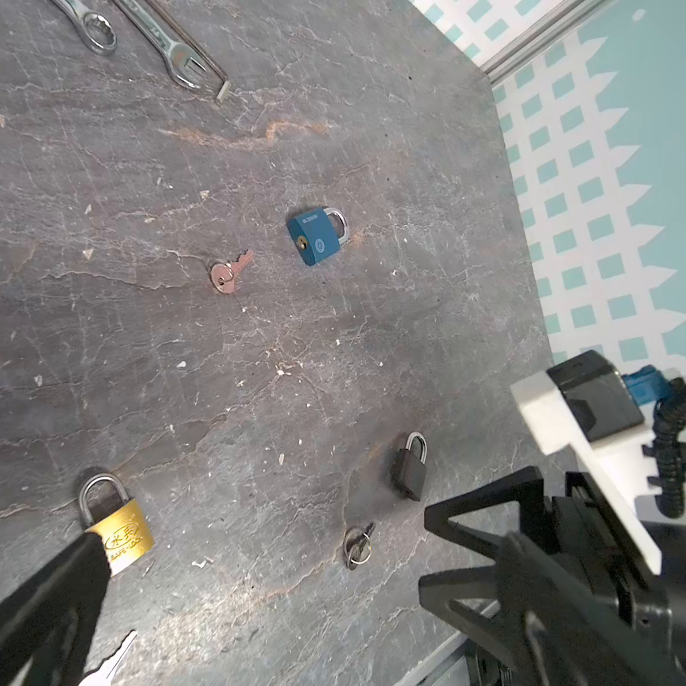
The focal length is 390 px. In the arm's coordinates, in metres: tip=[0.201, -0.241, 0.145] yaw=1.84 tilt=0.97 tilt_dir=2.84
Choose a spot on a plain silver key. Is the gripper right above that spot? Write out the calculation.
Plain silver key: at (102, 673)
Going straight down, the gripper lands at: (131, 513)
Error right in the picture ≈ -0.003 m
Error up in the picture ≈ -0.063 m
Picture right, in the arm's axes = (cos(yaw), sin(yaw)) = (cos(1.84), sin(1.84)) = (-0.266, 0.964)
Picture up, in the arm's axes = (-sin(yaw), cos(yaw)) = (-0.964, -0.266)
Move = error right × picture right + error up × picture up = -0.003 × (-0.266, 0.964) + (-0.063) × (-0.964, -0.266) = (0.062, 0.014) m
Target = tip + move = (0.201, -0.241) + (0.062, 0.014) = (0.263, -0.227) m
Distance to move = √(0.062² + 0.014²) = 0.064 m
Lined up (within 0.02 m)? 0.064 ≥ 0.02, so no
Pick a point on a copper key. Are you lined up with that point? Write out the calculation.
Copper key: at (229, 274)
Going straight down, the gripper lands at: (131, 513)
Error right in the picture ≈ 0.050 m
Error up in the picture ≈ 0.137 m
Picture right, in the arm's axes = (cos(yaw), sin(yaw)) = (cos(1.84), sin(1.84)) = (-0.266, 0.964)
Picture up, in the arm's axes = (-sin(yaw), cos(yaw)) = (-0.964, -0.266)
Move = error right × picture right + error up × picture up = 0.050 × (-0.266, 0.964) + 0.137 × (-0.964, -0.266) = (-0.145, 0.012) m
Target = tip + move = (0.201, -0.241) + (-0.145, 0.012) = (0.056, -0.229) m
Distance to move = √((-0.145)² + 0.012²) = 0.145 m
Lined up (within 0.02 m)? 0.145 ≥ 0.02, so no
